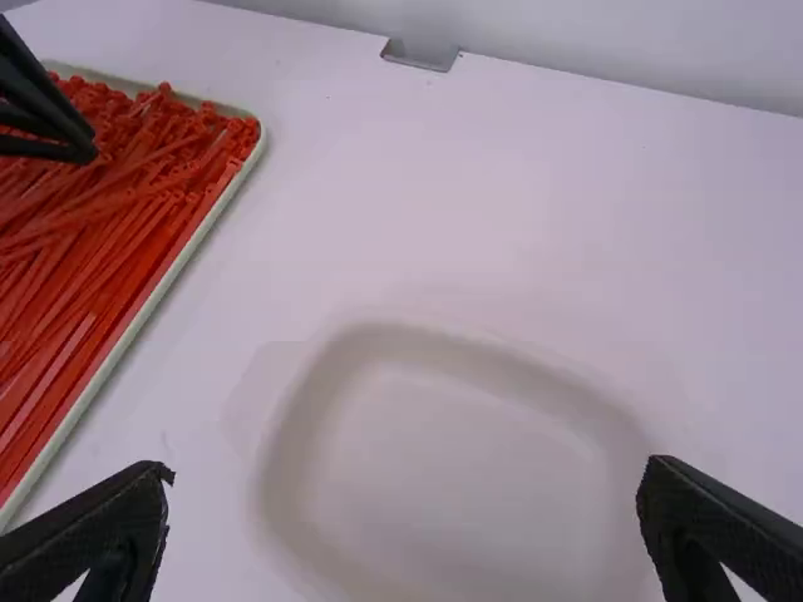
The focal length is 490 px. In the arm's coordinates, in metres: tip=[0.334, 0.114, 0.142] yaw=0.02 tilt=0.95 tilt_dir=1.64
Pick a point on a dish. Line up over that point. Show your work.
Dish: at (452, 464)
Going straight down, the gripper lands at: (432, 539)
Offset right in the picture ≈ 0.012 m
Offset up in the picture ≈ 0.037 m
Picture right, in the arm's axes = (cos(yaw), sin(yaw)) = (cos(0.02), sin(0.02)) = (1.000, 0.020)
Picture up, in the arm's axes = (-sin(yaw), cos(yaw)) = (-0.020, 1.000)
Move = offset right * picture right + offset up * picture up = 0.012 * (1.000, 0.020) + 0.037 * (-0.020, 1.000) = (0.011, 0.037) m
Target = tip + move = (0.334, 0.114) + (0.011, 0.037) = (0.345, 0.151) m
Length of the move = sqrt(0.011^2 + 0.037^2) = 0.039 m
Lined up already (within 0.02 m)? 0.039 >= 0.02, so no
